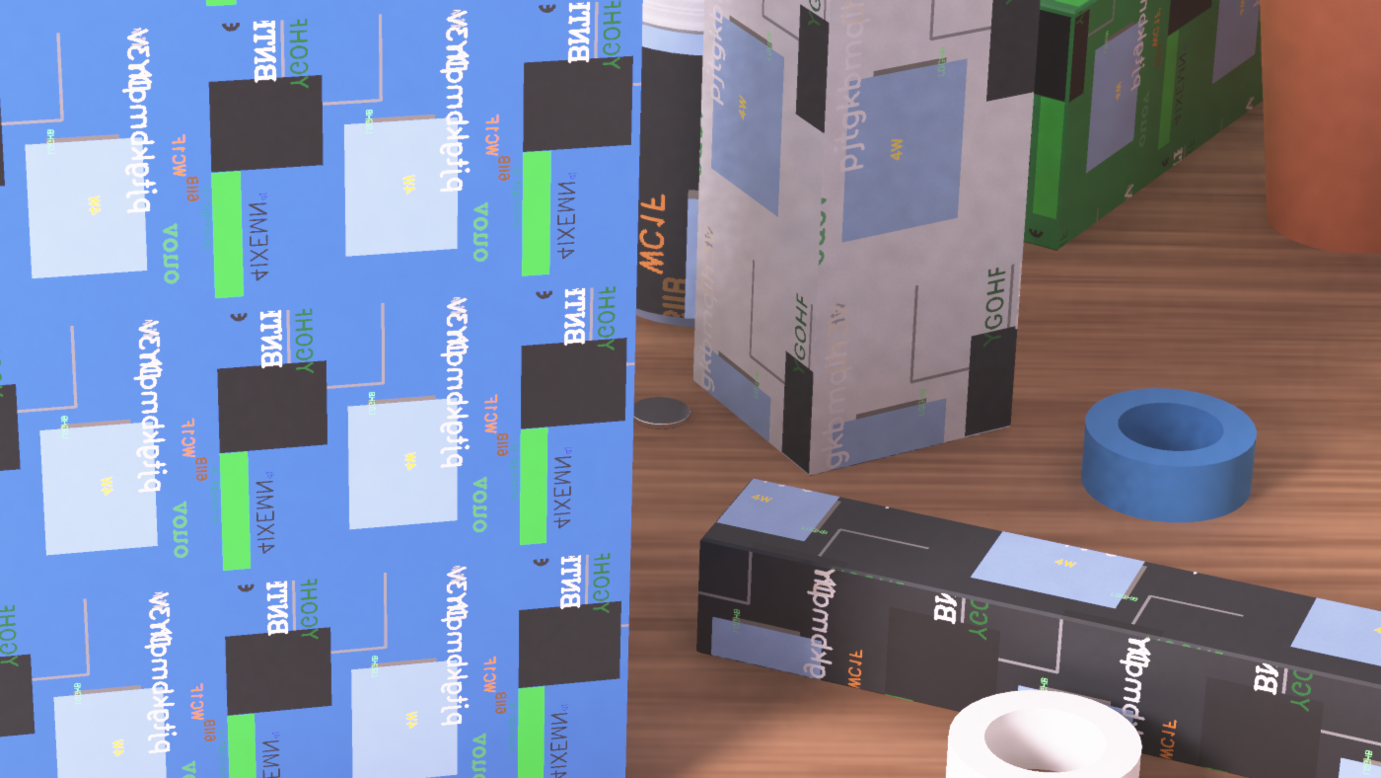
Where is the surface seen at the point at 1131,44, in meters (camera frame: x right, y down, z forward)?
(0.152, -0.118, 1.382)

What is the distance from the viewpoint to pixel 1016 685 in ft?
3.581

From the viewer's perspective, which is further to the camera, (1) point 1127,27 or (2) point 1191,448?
(1) point 1127,27

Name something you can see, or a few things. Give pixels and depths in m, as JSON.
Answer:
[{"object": "coin", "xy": [661, 413], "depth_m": 1.254}]

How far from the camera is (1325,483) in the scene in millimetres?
1229

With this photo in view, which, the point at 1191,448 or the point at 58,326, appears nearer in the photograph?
the point at 58,326

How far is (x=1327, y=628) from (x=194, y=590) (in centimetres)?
30.4

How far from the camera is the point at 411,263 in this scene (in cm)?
97.1

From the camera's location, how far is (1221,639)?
1069mm

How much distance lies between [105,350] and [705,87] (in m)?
0.316

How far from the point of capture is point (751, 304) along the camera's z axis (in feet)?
4.047

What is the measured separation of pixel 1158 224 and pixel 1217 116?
8.5cm

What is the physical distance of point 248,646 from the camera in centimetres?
100.8

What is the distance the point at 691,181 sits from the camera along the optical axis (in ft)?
4.215

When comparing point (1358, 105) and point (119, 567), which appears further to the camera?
point (1358, 105)

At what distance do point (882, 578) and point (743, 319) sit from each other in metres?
0.167

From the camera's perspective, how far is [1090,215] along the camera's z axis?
1.390 meters

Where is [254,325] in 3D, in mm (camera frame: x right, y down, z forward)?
(-105, -15, 969)
